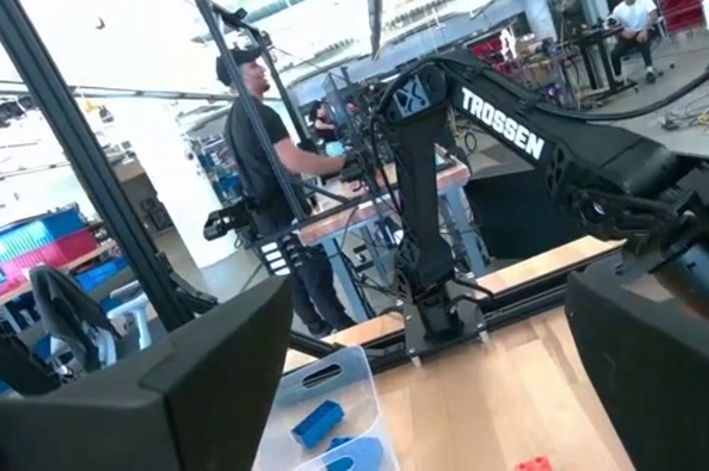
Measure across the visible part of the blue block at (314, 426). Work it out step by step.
Physical span ~ 6.3 cm
Edge pixels: (300, 441), (337, 404)
Span in pixels = sqrt((337 - 300)**2 + (441 - 404)**2) = 52 px
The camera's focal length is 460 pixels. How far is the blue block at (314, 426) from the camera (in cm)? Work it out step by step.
Depth = focal length * physical span / span in pixels = 460 * 6.3 / 52 = 55.7 cm
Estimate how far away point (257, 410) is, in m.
0.083
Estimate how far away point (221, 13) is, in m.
2.018
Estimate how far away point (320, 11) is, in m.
4.772
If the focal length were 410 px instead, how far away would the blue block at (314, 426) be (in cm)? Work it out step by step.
Depth = focal length * physical span / span in pixels = 410 * 6.3 / 52 = 49.7 cm
